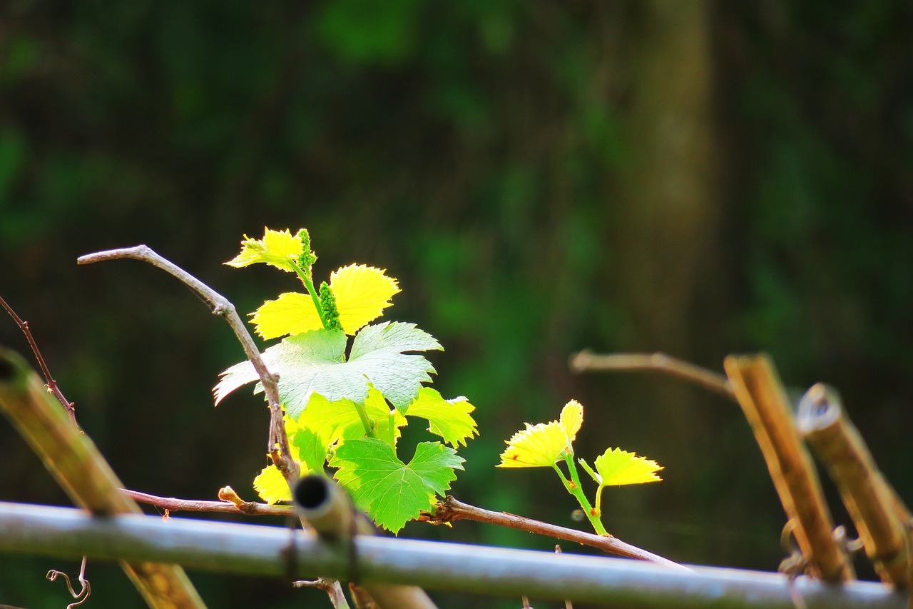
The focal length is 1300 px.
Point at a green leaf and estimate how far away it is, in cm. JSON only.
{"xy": [338, 373], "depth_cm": 77.0}
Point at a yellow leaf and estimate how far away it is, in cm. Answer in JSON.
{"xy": [349, 295], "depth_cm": 84.2}
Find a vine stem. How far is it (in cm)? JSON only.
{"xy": [437, 516], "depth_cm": 80.4}
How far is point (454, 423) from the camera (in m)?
0.846
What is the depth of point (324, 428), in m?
0.800
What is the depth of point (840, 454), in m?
0.547
